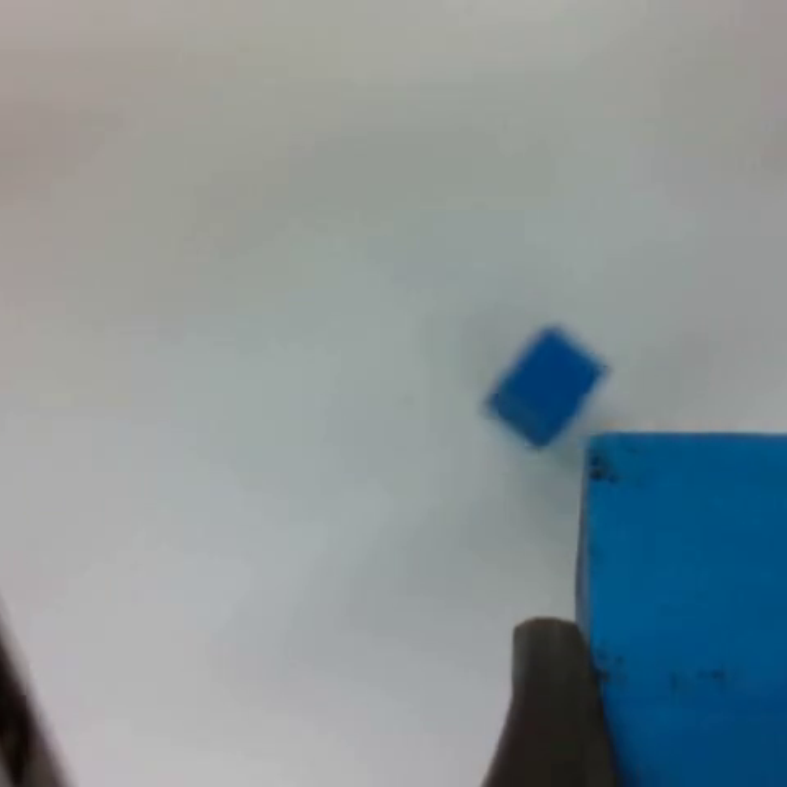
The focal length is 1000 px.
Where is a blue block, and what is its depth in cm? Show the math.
Position in the image: (541, 392)
Opposite edges: (513, 427), (578, 347)
Apparent span = √((578 − 513)² + (427 − 347)²) = 103 px
Real span ≈ 3.6 cm
Distance = focal length × real span ÷ apparent span = 1000 × 3.6 ÷ 103 = 35.0 cm
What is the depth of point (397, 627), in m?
0.343
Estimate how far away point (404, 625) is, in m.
0.343
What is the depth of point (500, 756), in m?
0.084
